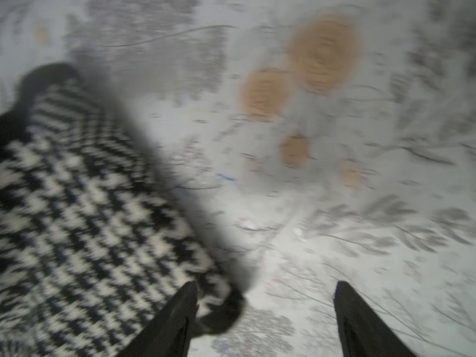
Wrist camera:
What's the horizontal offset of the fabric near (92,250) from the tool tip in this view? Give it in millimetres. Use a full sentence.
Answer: Laterally, the fabric near (92,250) lies away from the gripper tips by 125 millimetres to the left.
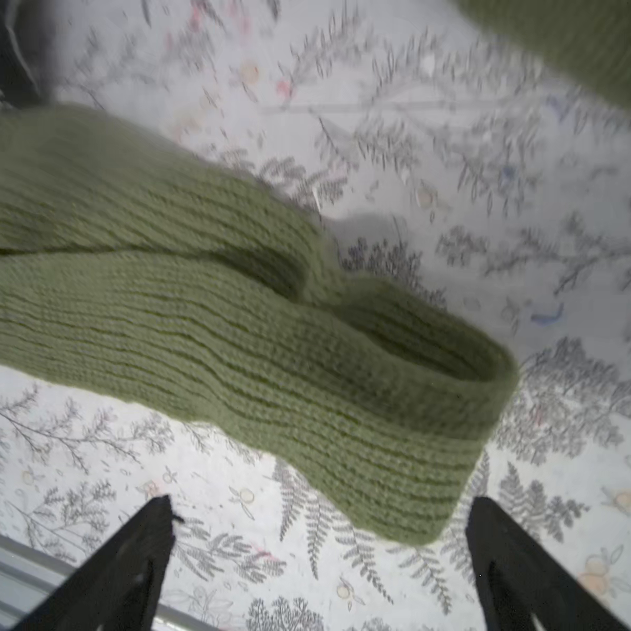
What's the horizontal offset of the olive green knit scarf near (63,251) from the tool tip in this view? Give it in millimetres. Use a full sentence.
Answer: Laterally, the olive green knit scarf near (63,251) lies away from the gripper tips by 149 millimetres to the left.
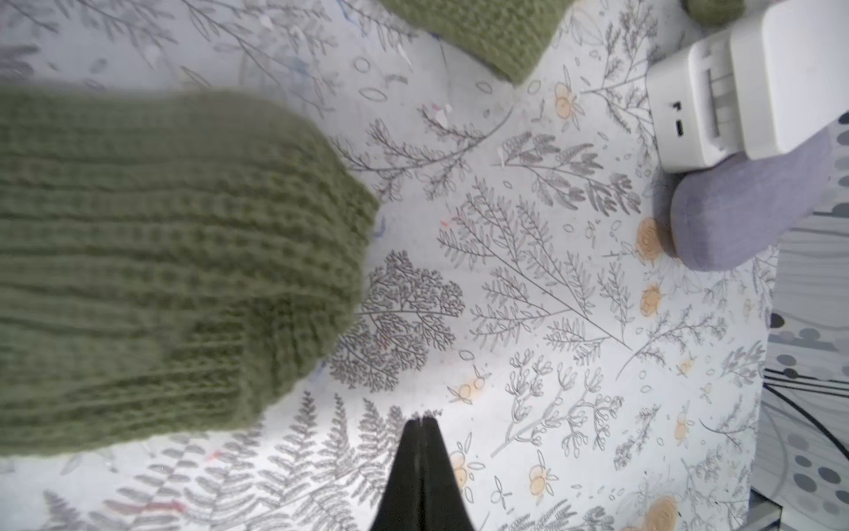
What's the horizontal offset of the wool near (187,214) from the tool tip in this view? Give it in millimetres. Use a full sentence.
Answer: Laterally, the wool near (187,214) lies away from the gripper tips by 57 millimetres to the left.
